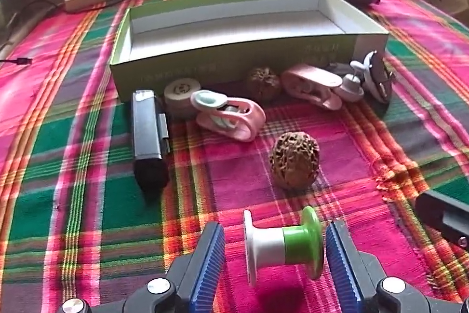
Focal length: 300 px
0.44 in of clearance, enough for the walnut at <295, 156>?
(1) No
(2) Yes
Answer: 1
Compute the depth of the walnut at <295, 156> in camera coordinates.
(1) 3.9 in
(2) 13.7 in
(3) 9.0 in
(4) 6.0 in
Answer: 4
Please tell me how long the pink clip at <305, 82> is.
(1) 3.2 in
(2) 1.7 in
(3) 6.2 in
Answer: 2
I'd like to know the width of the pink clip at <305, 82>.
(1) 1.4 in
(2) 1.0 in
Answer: 2
